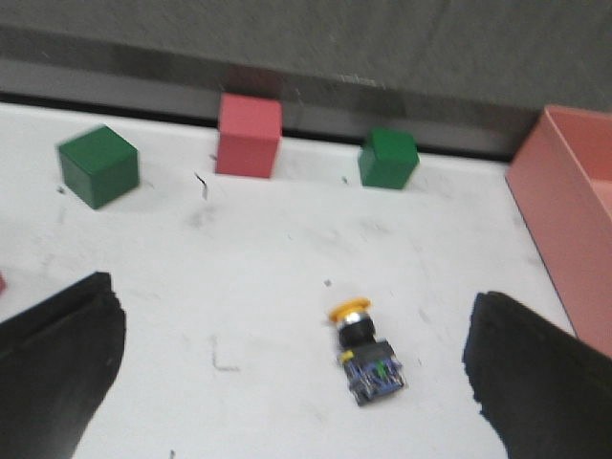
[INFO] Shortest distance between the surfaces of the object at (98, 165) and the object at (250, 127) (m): 0.074 m
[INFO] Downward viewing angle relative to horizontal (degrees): 50°
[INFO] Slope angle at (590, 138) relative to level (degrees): 88°
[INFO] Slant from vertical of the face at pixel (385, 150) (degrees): 86°
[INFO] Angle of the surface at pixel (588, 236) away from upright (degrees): 4°
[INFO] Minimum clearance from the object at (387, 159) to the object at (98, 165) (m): 0.228 m
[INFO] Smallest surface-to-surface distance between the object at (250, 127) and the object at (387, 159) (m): 0.096 m
